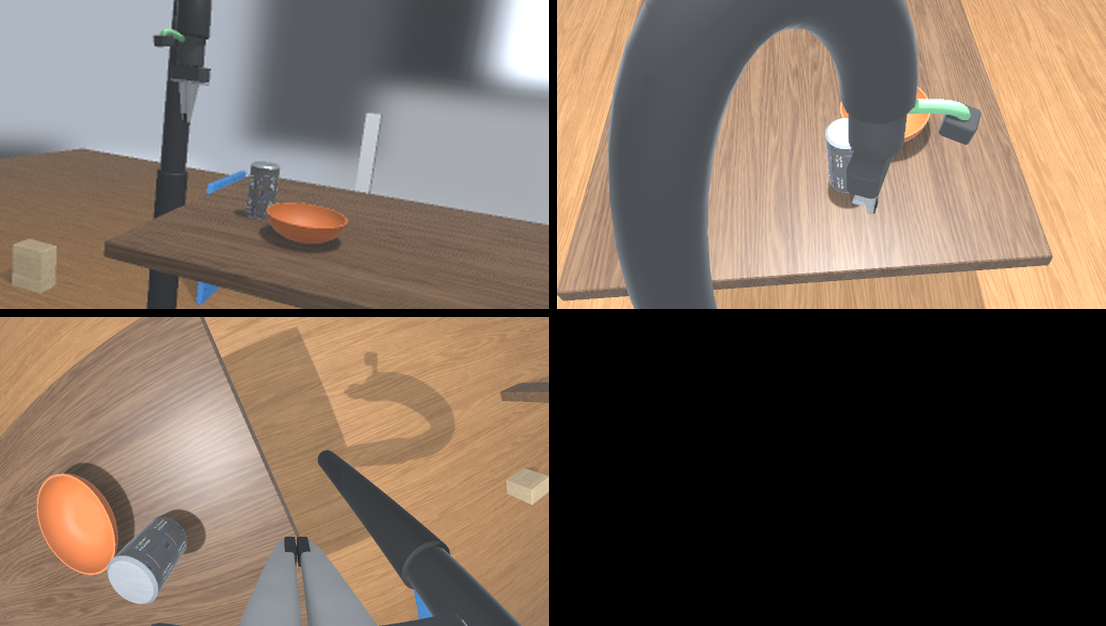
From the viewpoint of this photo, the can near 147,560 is 266 mm away.
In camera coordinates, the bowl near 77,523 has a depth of 372 mm.
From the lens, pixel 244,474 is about 355 mm away.
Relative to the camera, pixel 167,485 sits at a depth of 360 mm.
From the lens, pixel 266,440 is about 1258 mm away.
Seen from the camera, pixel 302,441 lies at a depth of 1258 mm.
